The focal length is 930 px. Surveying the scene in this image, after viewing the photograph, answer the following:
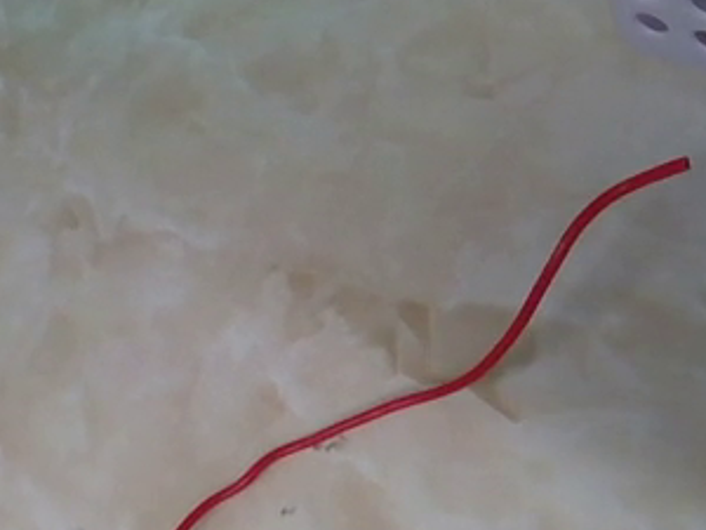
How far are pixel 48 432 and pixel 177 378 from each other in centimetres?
4.9

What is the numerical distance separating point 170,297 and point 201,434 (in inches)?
1.85

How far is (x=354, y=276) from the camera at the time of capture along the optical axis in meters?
0.27

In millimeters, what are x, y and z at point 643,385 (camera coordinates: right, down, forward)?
(69, 29, 234)

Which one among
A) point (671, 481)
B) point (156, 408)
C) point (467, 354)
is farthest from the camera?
point (156, 408)

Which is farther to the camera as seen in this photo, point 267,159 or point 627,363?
point 267,159

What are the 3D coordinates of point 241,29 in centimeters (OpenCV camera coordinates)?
(-3.9, -8.1, 32.2)

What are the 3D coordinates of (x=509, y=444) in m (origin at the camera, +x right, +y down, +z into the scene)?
(0.039, 0.045, 0.239)

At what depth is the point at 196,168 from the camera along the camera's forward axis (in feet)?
1.00

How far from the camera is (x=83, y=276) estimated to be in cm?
30.5

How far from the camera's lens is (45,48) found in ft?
1.16

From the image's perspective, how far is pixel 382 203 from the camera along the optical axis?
0.28 metres

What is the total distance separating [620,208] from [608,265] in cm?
1.6

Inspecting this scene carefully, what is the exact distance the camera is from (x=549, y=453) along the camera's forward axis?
235 mm

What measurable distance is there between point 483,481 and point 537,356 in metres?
0.04

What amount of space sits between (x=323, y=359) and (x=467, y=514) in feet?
0.19

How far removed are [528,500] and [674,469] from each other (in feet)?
0.11

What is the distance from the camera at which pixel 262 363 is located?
271 mm

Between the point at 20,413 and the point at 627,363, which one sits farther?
the point at 20,413

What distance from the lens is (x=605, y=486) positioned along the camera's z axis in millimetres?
228

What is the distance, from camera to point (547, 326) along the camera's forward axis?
248mm

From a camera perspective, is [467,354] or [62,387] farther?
[62,387]

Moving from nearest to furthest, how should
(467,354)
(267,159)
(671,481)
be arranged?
(671,481)
(467,354)
(267,159)
